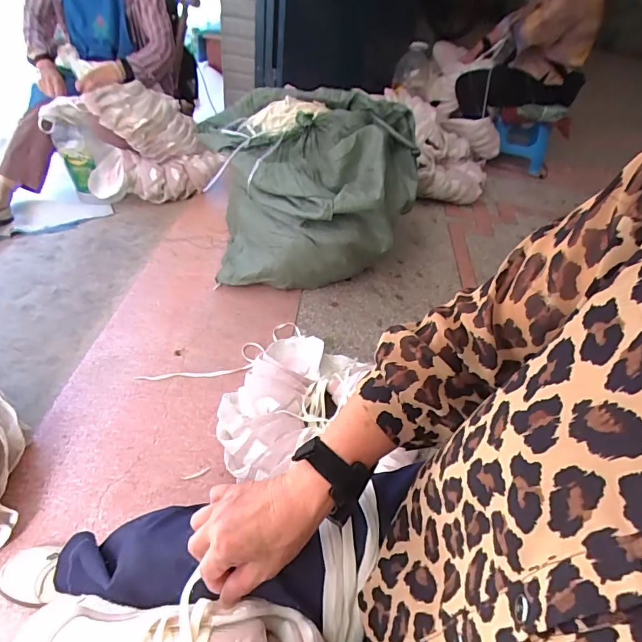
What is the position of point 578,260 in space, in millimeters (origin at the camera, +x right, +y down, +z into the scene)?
(152, -36, 255)

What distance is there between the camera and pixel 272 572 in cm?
34.4

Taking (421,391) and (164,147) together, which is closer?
(421,391)

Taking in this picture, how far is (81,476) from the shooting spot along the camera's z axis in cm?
87.4

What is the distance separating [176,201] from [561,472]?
5.789ft

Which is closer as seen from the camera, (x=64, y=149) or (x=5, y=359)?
(x=5, y=359)

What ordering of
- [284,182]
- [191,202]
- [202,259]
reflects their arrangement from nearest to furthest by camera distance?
[284,182], [202,259], [191,202]

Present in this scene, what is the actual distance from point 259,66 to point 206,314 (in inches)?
53.54

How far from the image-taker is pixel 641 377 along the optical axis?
177 millimetres

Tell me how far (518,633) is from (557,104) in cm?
252.6

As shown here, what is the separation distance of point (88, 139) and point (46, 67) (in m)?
0.256

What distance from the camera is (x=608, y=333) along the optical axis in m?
0.204

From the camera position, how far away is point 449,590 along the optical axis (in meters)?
0.281

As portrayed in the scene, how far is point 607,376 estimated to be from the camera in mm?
193

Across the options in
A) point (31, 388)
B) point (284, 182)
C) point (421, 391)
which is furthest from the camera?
point (284, 182)

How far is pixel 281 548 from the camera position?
338 millimetres

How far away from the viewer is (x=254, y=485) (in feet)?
1.243

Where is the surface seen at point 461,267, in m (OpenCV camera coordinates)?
(0.554, -0.212, 1.698)

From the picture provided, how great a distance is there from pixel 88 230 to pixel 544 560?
1693 mm

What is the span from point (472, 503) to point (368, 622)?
0.162 m

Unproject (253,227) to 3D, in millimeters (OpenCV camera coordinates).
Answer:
(-206, -285, 1308)

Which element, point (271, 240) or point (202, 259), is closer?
point (271, 240)

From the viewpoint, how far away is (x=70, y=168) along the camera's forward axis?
156.1 centimetres
